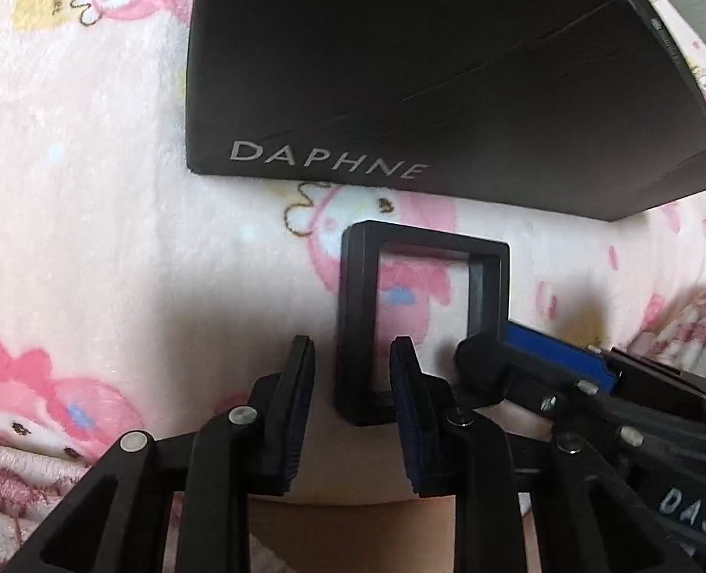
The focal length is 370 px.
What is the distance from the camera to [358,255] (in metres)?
0.121

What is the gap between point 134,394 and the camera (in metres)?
0.098

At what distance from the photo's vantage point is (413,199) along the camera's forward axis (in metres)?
0.148

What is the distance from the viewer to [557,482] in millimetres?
55

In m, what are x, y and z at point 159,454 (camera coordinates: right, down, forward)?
(-0.042, 0.038, 0.066)

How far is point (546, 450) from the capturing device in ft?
0.216

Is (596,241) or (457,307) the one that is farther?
(596,241)

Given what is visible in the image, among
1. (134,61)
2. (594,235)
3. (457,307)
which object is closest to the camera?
(134,61)

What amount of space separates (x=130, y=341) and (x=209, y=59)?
0.084 meters

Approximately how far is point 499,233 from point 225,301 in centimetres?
13.0

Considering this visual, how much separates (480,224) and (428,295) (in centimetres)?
4.7

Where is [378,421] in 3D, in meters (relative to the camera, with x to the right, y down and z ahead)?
(0.009, 0.050, 0.129)

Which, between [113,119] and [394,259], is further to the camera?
[394,259]

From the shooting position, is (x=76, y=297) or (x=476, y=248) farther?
(x=476, y=248)

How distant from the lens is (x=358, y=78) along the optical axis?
0.250ft

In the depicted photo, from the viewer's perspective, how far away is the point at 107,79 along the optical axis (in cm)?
9.3

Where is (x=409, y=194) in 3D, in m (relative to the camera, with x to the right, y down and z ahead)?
(0.023, -0.038, 0.147)

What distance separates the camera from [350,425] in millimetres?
130

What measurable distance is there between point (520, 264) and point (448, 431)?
12.6 cm

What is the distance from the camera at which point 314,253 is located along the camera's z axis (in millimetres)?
127

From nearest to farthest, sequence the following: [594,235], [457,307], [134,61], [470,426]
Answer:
1. [470,426]
2. [134,61]
3. [457,307]
4. [594,235]

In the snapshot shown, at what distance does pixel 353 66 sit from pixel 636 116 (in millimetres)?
104

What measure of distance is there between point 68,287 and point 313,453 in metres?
0.101
